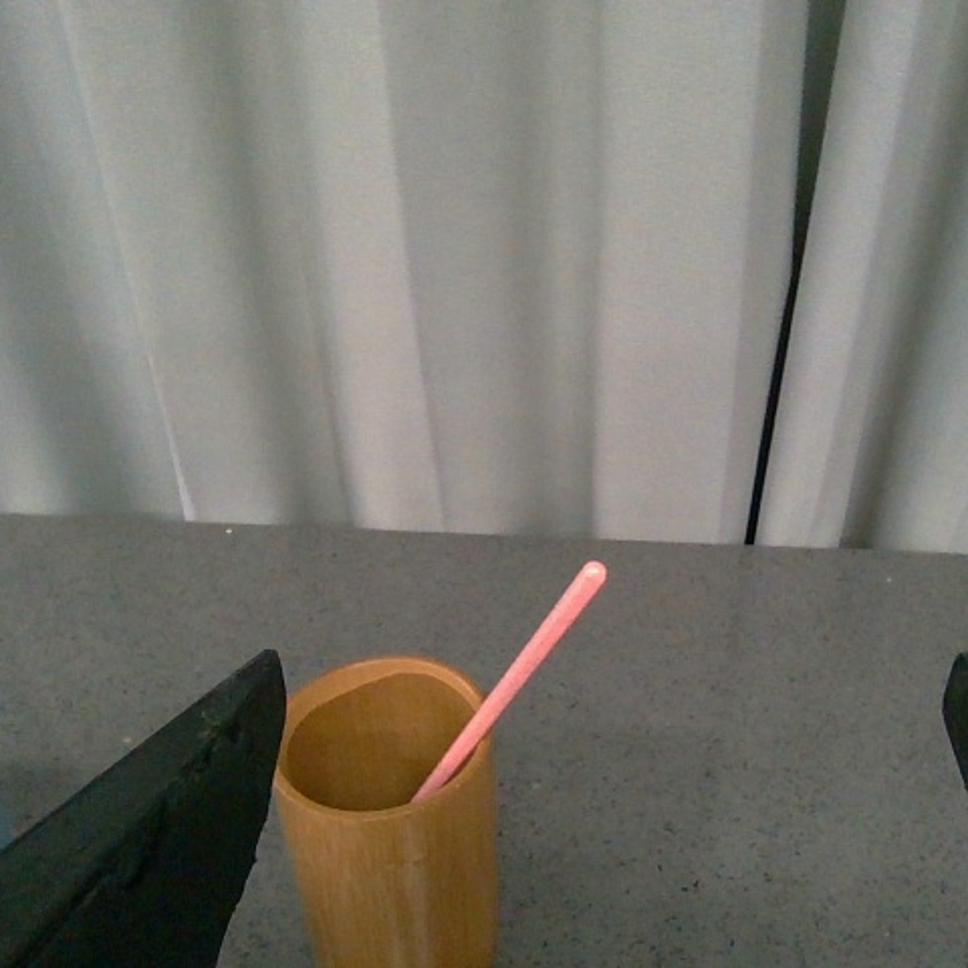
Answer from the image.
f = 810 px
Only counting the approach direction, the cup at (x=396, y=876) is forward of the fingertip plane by 9.3 cm.
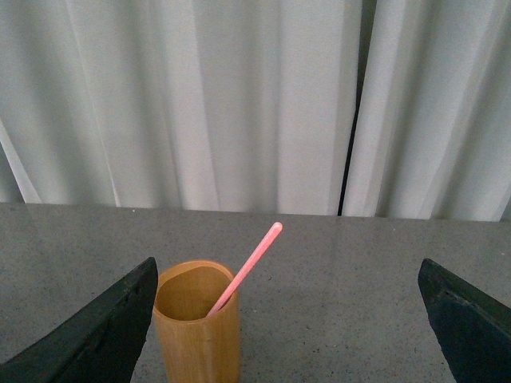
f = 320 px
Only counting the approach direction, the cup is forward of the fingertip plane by 9.5 cm.
